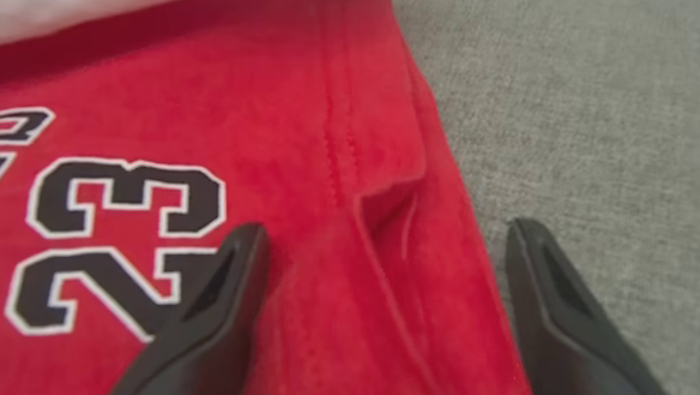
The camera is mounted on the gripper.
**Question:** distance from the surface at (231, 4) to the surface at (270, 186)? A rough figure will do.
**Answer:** 2 inches

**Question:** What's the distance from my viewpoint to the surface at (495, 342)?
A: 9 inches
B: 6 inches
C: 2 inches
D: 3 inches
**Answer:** D

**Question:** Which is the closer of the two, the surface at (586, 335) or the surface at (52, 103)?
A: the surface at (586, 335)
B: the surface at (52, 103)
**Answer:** A

